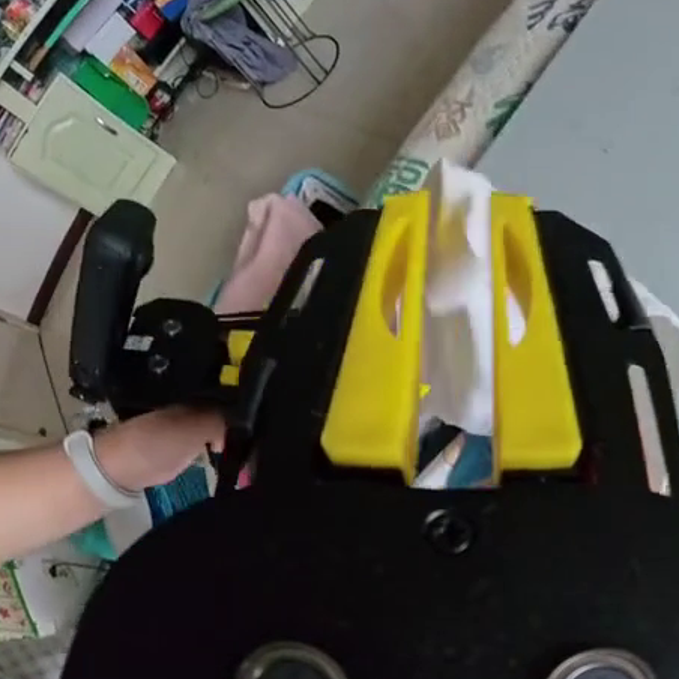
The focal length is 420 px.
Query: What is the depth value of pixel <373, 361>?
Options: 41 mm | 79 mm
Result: 79 mm
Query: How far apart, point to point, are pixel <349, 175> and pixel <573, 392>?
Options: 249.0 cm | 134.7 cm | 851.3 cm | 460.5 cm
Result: 134.7 cm
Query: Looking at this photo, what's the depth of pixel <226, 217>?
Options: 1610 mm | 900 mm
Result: 1610 mm
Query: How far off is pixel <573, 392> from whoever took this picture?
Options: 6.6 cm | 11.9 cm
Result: 6.6 cm
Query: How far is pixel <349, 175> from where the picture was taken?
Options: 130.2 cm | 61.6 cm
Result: 130.2 cm
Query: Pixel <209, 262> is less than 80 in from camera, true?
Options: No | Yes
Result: Yes
